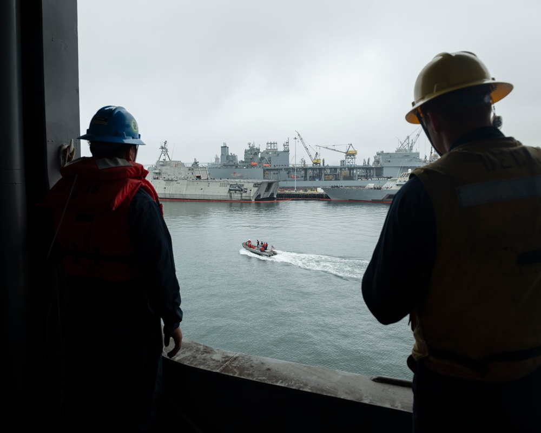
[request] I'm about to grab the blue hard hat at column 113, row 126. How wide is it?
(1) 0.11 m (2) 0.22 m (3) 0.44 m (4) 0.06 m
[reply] (2) 0.22 m
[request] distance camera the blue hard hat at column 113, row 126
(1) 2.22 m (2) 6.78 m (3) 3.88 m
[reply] (1) 2.22 m
